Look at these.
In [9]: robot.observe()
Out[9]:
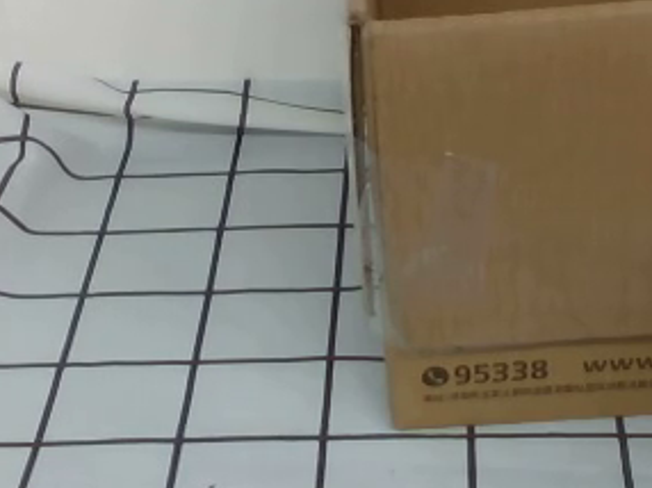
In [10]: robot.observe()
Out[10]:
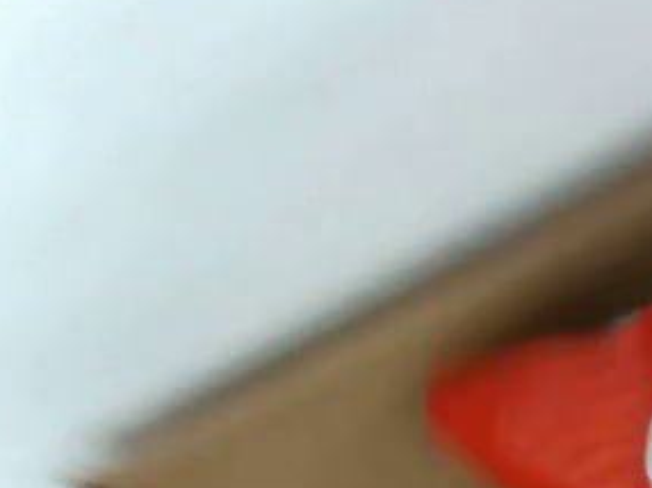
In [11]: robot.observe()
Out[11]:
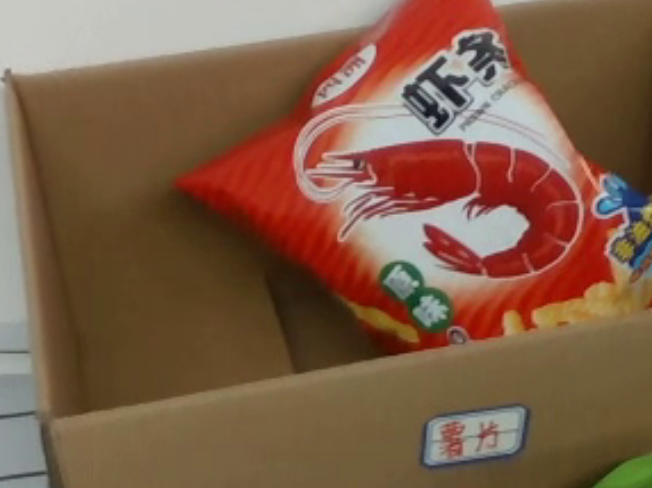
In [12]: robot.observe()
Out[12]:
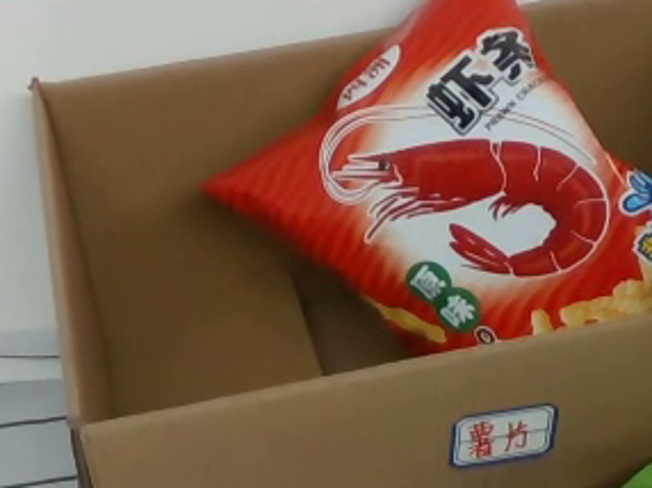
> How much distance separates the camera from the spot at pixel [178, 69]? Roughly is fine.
606 mm
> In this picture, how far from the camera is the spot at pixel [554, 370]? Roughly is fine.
465 mm
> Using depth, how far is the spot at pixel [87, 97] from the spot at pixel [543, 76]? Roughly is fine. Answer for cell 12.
194 mm
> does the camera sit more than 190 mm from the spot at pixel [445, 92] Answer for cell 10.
yes
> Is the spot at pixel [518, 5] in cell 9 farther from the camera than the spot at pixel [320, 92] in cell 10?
yes
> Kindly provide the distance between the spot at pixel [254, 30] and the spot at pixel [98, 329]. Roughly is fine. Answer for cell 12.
158 mm
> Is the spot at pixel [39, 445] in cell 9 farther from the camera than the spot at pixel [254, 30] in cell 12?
no
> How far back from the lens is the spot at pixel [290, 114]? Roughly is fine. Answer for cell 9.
607 mm
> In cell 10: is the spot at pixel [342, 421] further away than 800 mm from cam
no
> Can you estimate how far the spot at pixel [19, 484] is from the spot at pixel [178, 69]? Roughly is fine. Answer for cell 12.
201 mm
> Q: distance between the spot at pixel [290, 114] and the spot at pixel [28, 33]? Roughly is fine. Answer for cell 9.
119 mm
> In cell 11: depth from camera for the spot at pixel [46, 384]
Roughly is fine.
451 mm
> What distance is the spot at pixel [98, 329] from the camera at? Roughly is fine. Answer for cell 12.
651 mm
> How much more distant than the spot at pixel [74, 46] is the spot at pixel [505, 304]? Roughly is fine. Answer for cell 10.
94 mm
